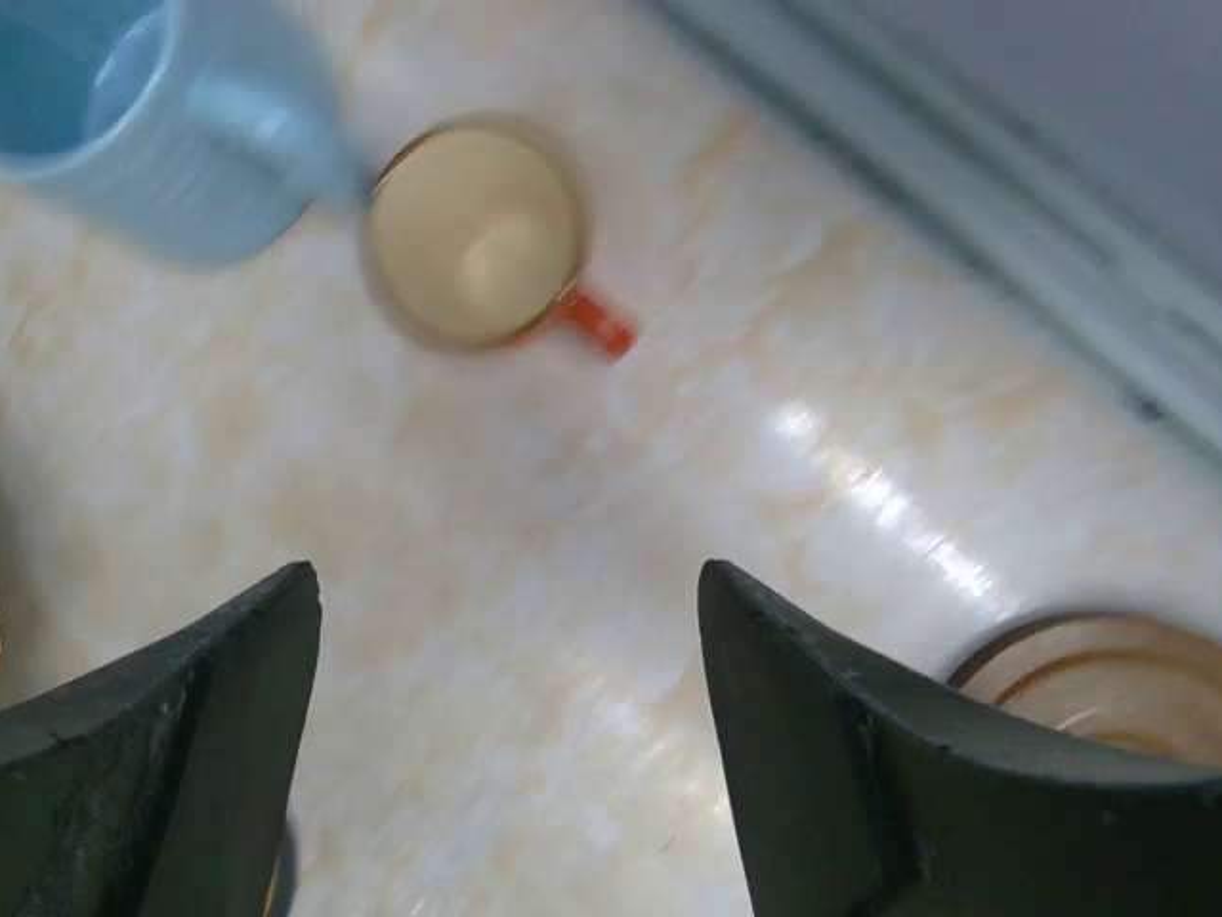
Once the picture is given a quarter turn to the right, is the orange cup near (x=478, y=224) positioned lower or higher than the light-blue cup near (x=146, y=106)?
lower
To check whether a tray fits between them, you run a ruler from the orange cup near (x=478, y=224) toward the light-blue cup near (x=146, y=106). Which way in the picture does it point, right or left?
left
